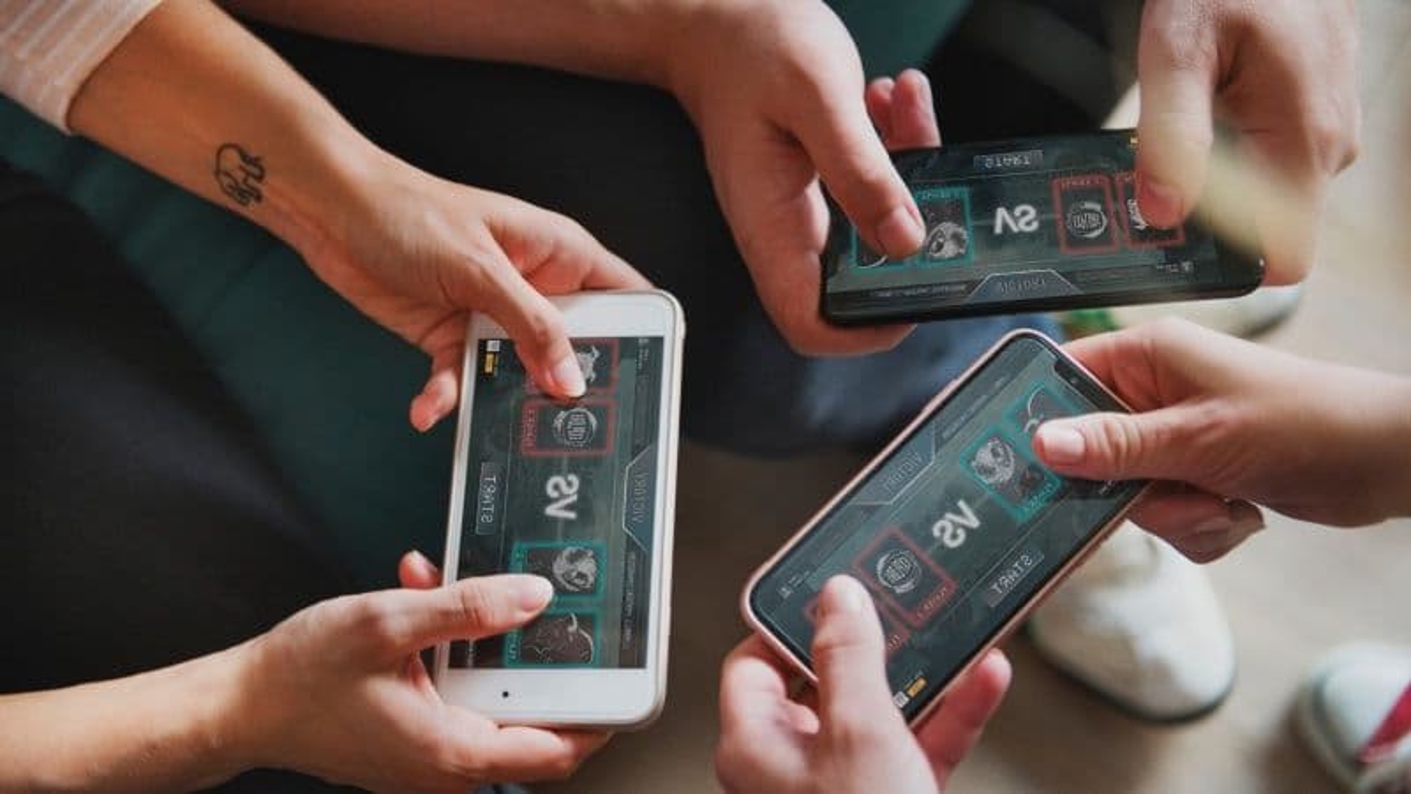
### What's the depth to pixel (x=732, y=371)? Give it in inches.
Approximately 23.8 inches

### What is the distance between pixel (x=732, y=371) and the white smartphone at (x=572, y=517), measured point to point? Give it in inches.
Approximately 3.6 inches

### Tell me the distance from the camera to the white smartphone at (x=572, y=517). Give it in inches.
Approximately 22.3 inches

### How far into the scene is pixel (x=632, y=401), counting from the camera? Give it in inches.
Approximately 22.8 inches

### Camera-to-pixel (x=780, y=142) range? Give it in inches.
Approximately 22.9 inches

### How distant is pixel (x=632, y=401) from pixel (x=780, y=142)? Give it in inches.
Approximately 4.7 inches

### Please tell me the depth of pixel (x=193, y=119) as seen from the camera. Give it in inches.
Approximately 23.2 inches

